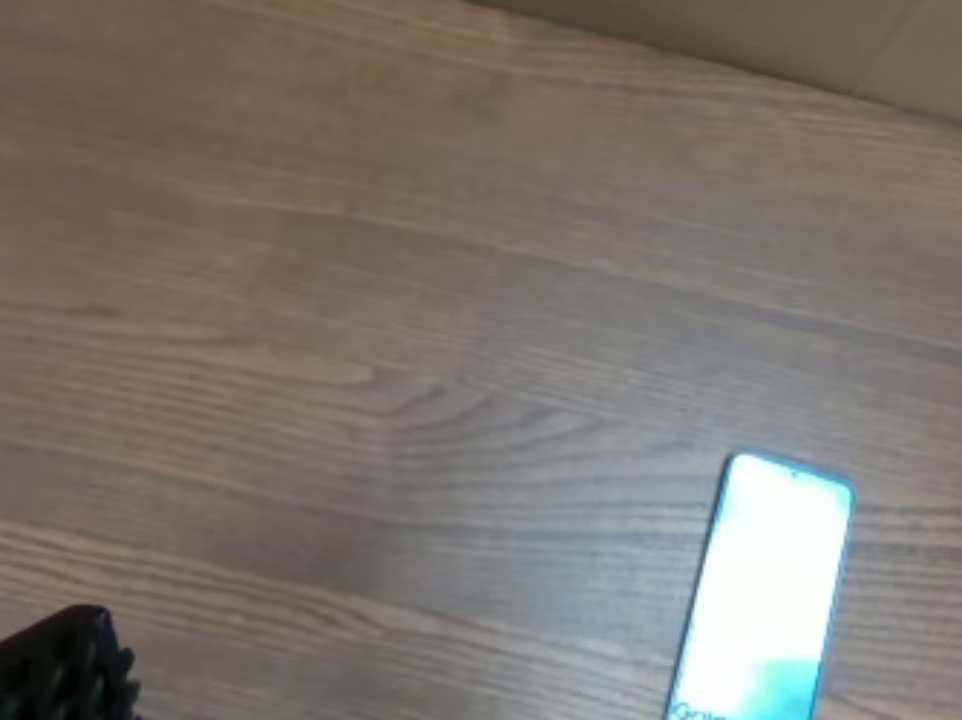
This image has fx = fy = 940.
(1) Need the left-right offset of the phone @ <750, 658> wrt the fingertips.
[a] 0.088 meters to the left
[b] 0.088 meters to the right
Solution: [b]
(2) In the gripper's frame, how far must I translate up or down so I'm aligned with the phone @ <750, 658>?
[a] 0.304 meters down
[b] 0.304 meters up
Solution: [a]
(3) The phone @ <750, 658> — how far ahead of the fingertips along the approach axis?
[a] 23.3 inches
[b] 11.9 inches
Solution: [b]
